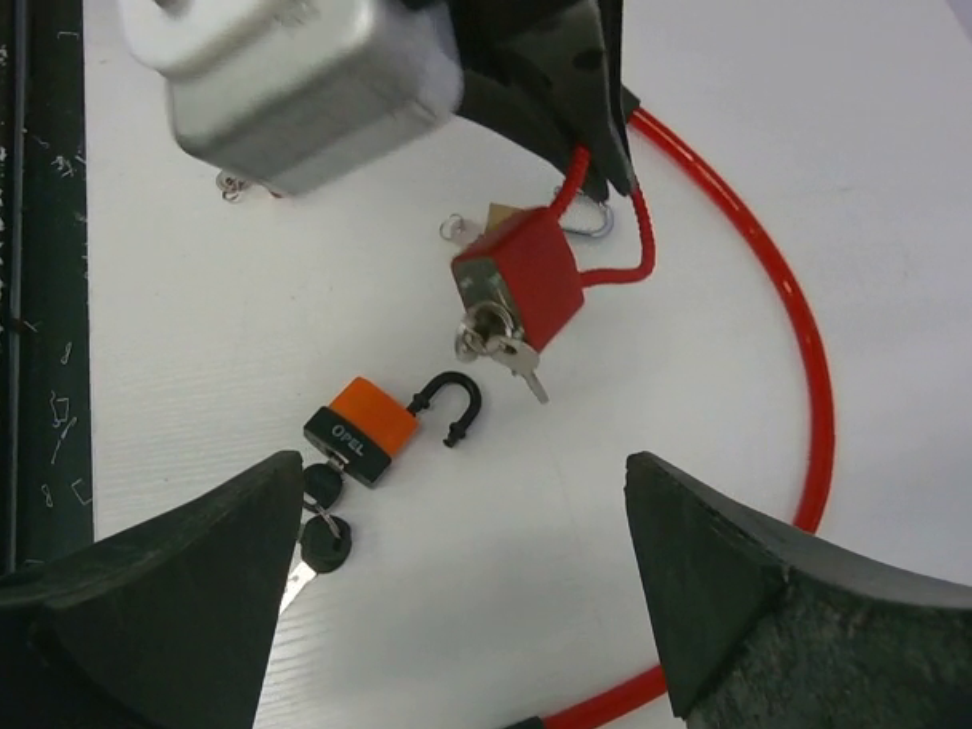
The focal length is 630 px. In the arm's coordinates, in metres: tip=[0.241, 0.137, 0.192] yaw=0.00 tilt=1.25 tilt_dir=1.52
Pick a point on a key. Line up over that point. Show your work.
Key: pixel (512, 352)
Going straight down, the gripper lands at: (413, 558)
Error right in the image ≈ 0.013 m
Error up in the image ≈ 0.032 m
Image right, in the arm's axes = (cos(yaw), sin(yaw)) = (cos(0.00), sin(0.00)) = (1.000, 0.000)
Image up, in the arm's axes = (-sin(yaw), cos(yaw)) = (0.000, 1.000)
Move = error right × image right + error up × image up = 0.013 × (1.000, 0.000) + 0.032 × (0.000, 1.000) = (0.013, 0.032) m
Goal = tip + move = (0.241, 0.137) + (0.013, 0.032) = (0.254, 0.169) m
Length of the move = √(0.013² + 0.032²) = 0.035 m
Lined up before moving (within 0.02 m)? 0.035 ≥ 0.02, so no
